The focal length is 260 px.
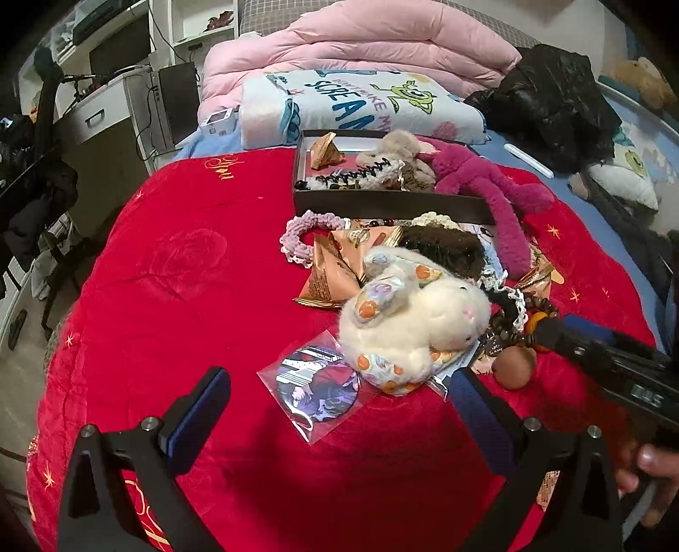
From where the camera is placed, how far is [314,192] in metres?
0.254

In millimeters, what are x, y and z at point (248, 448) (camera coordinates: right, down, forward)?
(-58, 100, 136)

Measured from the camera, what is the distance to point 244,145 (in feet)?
1.381

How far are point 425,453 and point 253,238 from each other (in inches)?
9.71

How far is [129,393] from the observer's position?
145 millimetres

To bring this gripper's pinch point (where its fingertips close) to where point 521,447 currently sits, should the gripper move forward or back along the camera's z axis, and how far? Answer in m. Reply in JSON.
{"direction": "back", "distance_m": 0.079}

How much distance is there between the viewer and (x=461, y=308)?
0.148 m

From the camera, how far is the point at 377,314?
0.144 metres

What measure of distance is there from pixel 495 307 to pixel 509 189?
0.173 metres

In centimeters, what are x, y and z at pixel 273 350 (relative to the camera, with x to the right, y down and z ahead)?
(-4.8, 4.3, 18.2)

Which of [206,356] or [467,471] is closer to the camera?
[467,471]

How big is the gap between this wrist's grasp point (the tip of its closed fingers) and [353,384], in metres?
0.048

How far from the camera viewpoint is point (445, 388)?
168 mm

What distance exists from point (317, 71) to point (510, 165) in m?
0.581

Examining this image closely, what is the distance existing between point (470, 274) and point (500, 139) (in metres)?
0.750

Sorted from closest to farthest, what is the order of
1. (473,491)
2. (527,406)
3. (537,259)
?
(473,491) → (527,406) → (537,259)

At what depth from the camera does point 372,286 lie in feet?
0.477

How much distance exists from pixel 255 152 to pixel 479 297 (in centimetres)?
41.2

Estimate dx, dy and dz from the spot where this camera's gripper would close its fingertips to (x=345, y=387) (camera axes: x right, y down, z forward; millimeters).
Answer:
(4, 29, 36)

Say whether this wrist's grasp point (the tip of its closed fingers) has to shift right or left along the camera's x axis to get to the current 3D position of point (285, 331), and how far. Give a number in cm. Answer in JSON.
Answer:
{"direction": "left", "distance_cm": 4.1}

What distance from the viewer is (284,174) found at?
0.339m

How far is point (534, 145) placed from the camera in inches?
20.10

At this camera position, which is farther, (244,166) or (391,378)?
(244,166)

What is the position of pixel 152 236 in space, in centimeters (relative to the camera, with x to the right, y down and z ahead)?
(-23.5, -6.9, 25.9)

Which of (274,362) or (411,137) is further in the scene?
(411,137)

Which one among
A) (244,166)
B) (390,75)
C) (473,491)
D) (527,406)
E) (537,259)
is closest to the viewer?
(473,491)

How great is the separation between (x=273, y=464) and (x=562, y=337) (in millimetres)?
194
